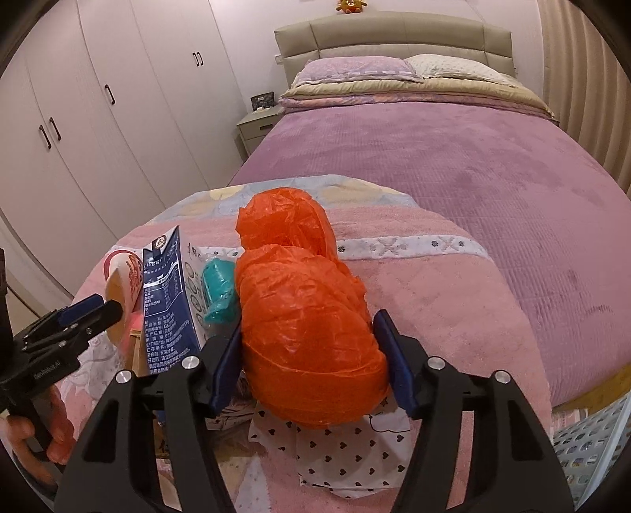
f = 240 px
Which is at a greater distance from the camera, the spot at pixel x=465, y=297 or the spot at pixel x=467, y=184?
Probably the spot at pixel x=467, y=184.

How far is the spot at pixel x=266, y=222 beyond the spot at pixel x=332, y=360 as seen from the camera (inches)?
It's 1.9in deeper.

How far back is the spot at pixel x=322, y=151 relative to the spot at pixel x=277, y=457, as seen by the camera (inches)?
Close to 25.3in.

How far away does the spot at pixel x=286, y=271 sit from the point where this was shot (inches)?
Roughly 3.7in from the viewpoint.

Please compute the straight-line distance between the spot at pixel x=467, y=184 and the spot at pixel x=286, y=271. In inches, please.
Estimated: 22.8in.

